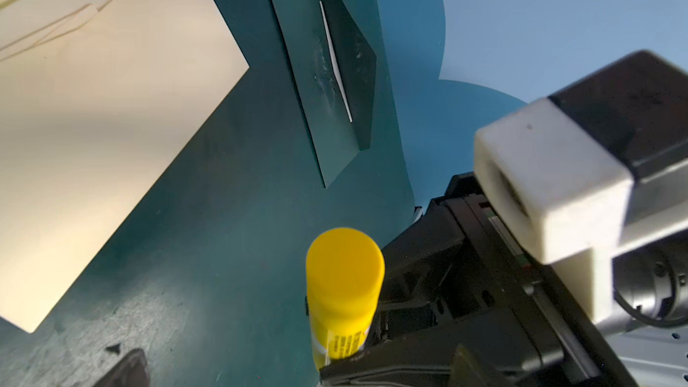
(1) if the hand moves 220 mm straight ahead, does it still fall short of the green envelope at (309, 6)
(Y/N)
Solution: Y
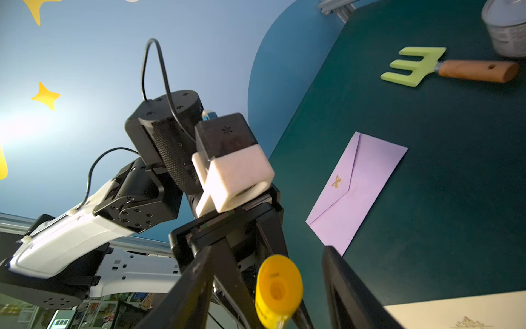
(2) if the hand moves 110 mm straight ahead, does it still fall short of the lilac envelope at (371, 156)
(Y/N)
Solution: Y
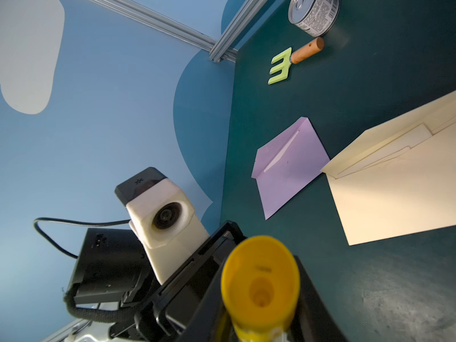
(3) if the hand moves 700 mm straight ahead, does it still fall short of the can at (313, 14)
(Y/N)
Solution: N
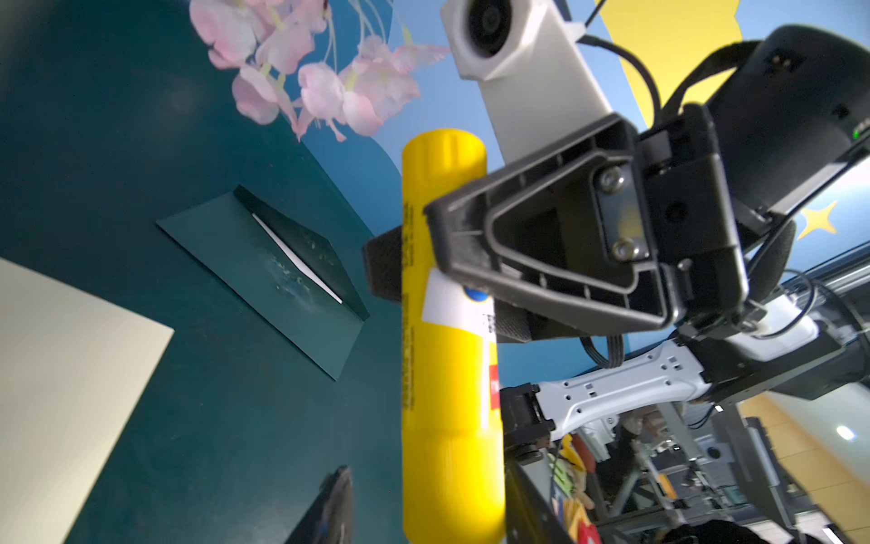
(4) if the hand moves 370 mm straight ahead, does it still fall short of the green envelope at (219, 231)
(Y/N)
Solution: N
